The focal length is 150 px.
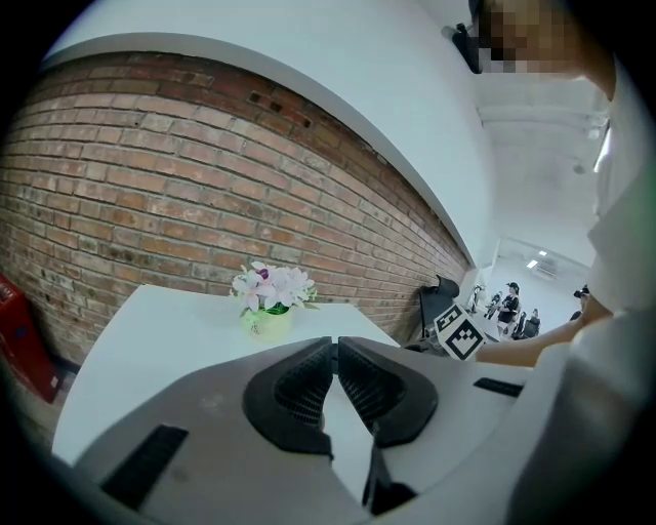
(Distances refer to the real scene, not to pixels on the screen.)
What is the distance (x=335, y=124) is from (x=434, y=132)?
0.535 metres

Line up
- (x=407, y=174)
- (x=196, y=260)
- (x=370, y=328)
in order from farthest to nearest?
(x=407, y=174)
(x=370, y=328)
(x=196, y=260)

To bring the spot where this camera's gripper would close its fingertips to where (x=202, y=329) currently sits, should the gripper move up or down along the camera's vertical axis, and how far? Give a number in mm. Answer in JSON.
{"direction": "down", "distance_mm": 102}

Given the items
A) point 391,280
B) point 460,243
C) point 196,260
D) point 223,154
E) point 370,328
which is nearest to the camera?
point 223,154

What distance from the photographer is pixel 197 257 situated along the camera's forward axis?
0.404 metres

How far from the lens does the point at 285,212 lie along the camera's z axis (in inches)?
20.15

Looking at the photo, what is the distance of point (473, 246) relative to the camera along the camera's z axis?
1.503 m

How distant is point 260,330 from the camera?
0.324 m

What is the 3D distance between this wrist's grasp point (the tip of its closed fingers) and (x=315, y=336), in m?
0.354

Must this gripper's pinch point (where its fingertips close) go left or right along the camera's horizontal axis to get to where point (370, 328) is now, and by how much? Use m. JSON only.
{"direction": "right", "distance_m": 0.148}

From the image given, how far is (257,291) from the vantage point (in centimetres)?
27.0

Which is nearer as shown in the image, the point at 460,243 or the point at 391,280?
the point at 391,280

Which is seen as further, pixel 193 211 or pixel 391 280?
pixel 391 280

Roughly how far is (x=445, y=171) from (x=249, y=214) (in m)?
1.028

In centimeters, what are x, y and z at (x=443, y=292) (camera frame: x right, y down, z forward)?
(95.1, 26.3, 113.6)

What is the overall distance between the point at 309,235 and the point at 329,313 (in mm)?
310

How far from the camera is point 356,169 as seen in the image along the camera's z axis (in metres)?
0.590

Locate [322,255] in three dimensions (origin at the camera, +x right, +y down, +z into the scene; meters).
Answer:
(-0.035, -0.025, 0.642)

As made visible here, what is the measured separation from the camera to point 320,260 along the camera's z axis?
2.114 feet

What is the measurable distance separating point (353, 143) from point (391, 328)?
1.311 metres

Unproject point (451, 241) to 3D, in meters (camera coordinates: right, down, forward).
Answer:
(1.237, -0.208, 1.355)

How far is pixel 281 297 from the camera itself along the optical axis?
284mm

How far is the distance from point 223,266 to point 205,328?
0.760ft

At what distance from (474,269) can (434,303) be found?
1.838m

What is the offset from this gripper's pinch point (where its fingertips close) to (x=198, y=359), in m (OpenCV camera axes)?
(-0.259, 0.132, 0.101)

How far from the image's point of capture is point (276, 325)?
335 millimetres
